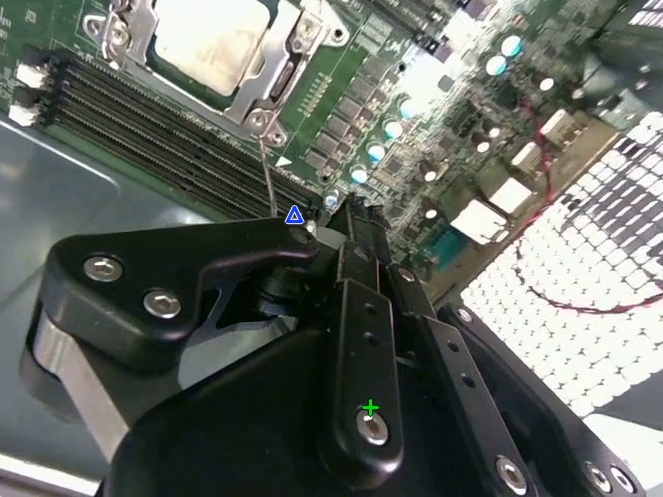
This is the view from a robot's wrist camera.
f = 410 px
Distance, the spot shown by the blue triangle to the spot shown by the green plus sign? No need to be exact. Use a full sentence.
The Euclidean distance from the spot shown by the blue triangle to the spot shown by the green plus sign measures 170 mm.
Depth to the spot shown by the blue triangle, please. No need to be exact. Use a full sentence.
Relative to the camera, the spot shown by the blue triangle sits at a depth of 228 mm.
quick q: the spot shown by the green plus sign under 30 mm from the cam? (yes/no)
No.
